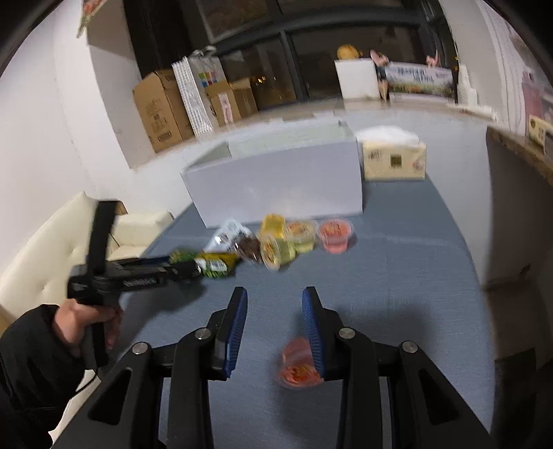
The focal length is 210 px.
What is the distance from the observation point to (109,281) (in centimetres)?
16.6

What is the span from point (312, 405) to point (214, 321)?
124 millimetres

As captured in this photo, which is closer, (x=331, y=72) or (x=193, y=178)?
(x=193, y=178)

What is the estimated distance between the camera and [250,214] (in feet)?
1.16

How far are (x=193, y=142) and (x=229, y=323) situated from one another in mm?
752

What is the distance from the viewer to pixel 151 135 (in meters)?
0.86

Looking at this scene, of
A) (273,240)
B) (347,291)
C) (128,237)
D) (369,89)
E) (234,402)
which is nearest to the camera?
(234,402)

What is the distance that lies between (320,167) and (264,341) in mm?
228

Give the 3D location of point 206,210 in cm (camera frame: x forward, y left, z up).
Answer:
(36.9, 12.0, 5.1)

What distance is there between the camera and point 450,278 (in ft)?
0.57

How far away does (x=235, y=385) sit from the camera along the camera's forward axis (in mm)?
159

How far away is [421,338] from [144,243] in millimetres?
1167

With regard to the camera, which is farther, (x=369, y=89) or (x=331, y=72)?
(x=331, y=72)

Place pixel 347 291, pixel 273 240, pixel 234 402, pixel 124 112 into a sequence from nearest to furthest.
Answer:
1. pixel 234 402
2. pixel 347 291
3. pixel 273 240
4. pixel 124 112

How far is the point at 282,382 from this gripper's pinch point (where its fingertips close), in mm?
92

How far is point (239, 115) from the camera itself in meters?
0.84

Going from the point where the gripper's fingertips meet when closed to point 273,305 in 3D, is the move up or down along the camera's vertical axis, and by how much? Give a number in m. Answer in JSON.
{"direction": "down", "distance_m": 0.036}

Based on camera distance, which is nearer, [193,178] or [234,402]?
[234,402]

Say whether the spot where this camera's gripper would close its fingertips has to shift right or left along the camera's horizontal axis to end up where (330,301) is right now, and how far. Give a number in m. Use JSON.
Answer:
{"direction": "right", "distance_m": 0.060}

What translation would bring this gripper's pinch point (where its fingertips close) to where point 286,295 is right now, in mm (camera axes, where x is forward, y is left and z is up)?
(101, -15, -27)

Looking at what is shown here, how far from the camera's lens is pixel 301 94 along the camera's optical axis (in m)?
0.89

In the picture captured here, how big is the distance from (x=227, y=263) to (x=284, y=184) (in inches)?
5.49

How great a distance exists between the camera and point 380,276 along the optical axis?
0.21 meters

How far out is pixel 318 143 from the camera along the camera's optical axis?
0.25 metres

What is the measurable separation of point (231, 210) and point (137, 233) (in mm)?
871

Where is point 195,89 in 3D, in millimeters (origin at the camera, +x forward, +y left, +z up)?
(735, 344, 667)

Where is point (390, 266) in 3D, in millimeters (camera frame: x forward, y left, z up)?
(220, -137, -32)
